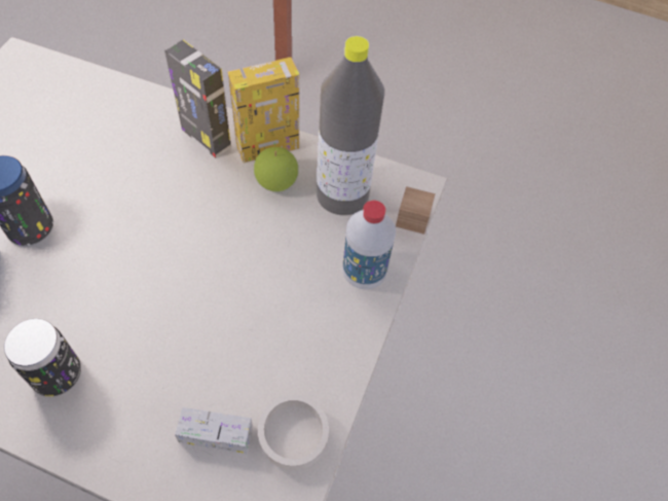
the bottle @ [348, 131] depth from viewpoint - 880 mm
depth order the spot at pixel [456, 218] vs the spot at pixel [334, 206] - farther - the spot at pixel [456, 218]
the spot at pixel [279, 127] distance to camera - 1054 mm
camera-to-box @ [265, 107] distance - 1006 mm
